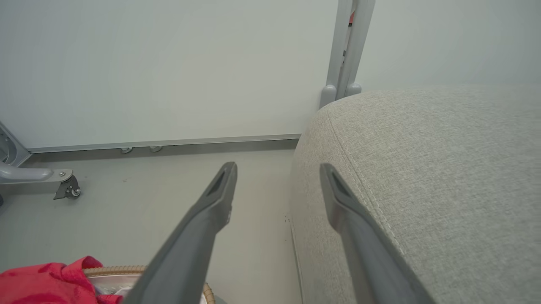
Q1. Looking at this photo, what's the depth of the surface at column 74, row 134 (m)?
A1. 0.61

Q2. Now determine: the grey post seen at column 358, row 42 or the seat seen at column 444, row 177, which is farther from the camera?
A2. grey post

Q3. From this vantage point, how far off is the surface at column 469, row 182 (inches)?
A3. 6

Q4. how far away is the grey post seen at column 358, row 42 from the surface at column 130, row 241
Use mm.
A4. 709

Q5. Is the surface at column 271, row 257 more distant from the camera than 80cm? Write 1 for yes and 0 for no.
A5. 0

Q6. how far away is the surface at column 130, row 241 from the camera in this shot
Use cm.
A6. 48

